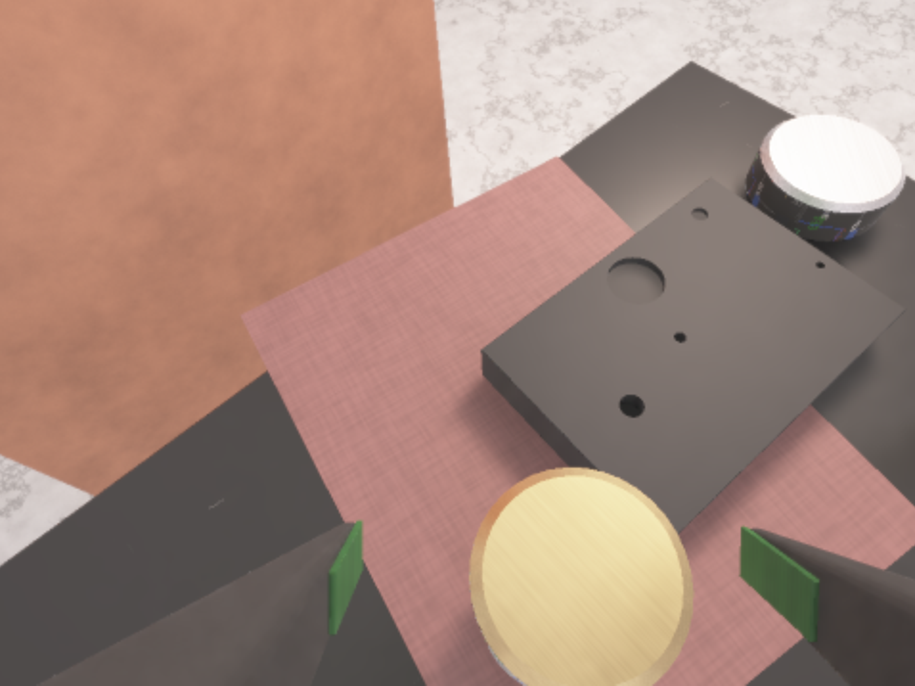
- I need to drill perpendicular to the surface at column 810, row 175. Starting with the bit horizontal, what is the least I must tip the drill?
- 90 degrees
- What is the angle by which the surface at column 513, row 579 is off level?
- 0 degrees
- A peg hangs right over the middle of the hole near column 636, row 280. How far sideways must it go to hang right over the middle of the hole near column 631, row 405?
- 8 centimeters
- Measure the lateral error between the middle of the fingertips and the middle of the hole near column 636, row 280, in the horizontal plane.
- 18 centimeters
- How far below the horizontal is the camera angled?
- 60 degrees
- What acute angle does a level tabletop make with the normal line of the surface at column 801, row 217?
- 0 degrees
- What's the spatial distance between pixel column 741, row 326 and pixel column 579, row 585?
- 20 centimeters
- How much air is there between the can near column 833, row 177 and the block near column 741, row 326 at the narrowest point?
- 2 centimeters
